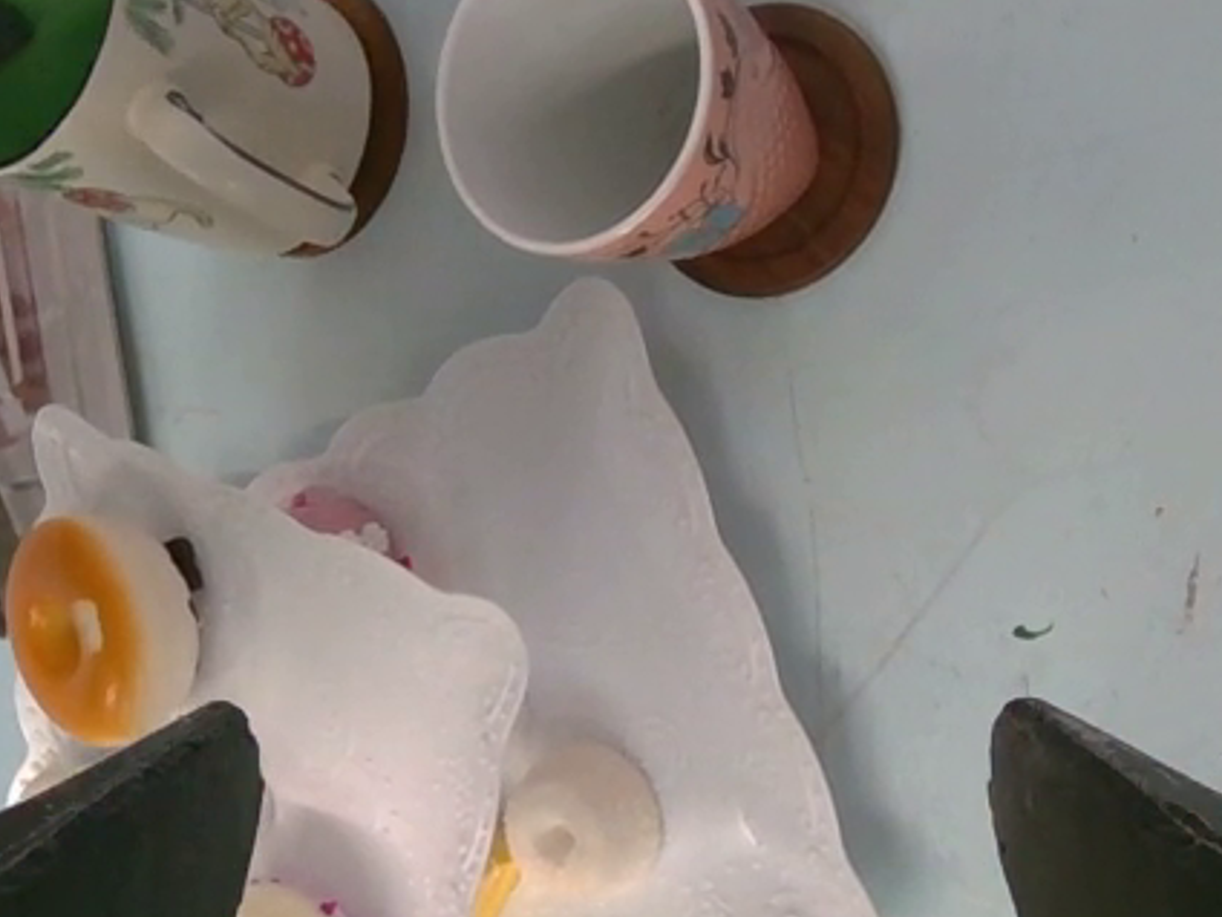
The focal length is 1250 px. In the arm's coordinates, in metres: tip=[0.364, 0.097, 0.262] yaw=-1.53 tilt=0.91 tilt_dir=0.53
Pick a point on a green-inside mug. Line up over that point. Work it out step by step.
Green-inside mug: at (177, 105)
Going straight down, the gripper lands at: (1068, 543)
Error right in the image ≈ -0.242 m
Error up in the image ≈ 0.134 m
Image right, in the arm's axes = (cos(yaw), sin(yaw)) = (cos(-1.53), sin(-1.53)) = (0.041, -0.999)
Image up, in the arm's axes = (-sin(yaw), cos(yaw)) = (0.999, 0.041)
Move = error right × image right + error up × image up = -0.242 × (0.041, -0.999) + 0.134 × (0.999, 0.041) = (0.124, 0.247) m
Target = tip + move = (0.364, 0.097) + (0.124, 0.247) = (0.488, 0.344) m
Length of the move = √(0.124² + 0.247²) = 0.276 m
Already lined up (within 0.02 m)? 0.276 ≥ 0.02, so no
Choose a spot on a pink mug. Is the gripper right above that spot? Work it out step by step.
Pink mug: at (626, 134)
Going straight down, the gripper lands at: (1068, 543)
Error right in the image ≈ -0.124 m
Error up in the image ≈ 0.123 m
Image right, in the arm's axes = (cos(yaw), sin(yaw)) = (cos(-1.53), sin(-1.53)) = (0.041, -0.999)
Image up, in the arm's axes = (-sin(yaw), cos(yaw)) = (0.999, 0.041)
Move = error right × image right + error up × image up = -0.124 × (0.041, -0.999) + 0.123 × (0.999, 0.041) = (0.118, 0.129) m
Target = tip + move = (0.364, 0.097) + (0.118, 0.129) = (0.482, 0.226) m
Length of the move = √(0.118² + 0.129²) = 0.175 m
Lined up (within 0.02 m)? 0.175 ≥ 0.02, so no
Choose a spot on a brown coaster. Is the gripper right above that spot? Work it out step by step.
Brown coaster: at (805, 243)
Going straight down, the gripper lands at: (1068, 543)
Error right in the image ≈ -0.079 m
Error up in the image ≈ 0.091 m
Image right, in the arm's axes = (cos(yaw), sin(yaw)) = (cos(-1.53), sin(-1.53)) = (0.041, -0.999)
Image up, in the arm's axes = (-sin(yaw), cos(yaw)) = (0.999, 0.041)
Move = error right × image right + error up × image up = -0.079 × (0.041, -0.999) + 0.091 × (0.999, 0.041) = (0.088, 0.083) m
Target = tip + move = (0.364, 0.097) + (0.088, 0.083) = (0.452, 0.180) m
Length of the move = √(0.088² + 0.083²) = 0.121 m
Lined up (within 0.02 m)? 0.121 ≥ 0.02, so no
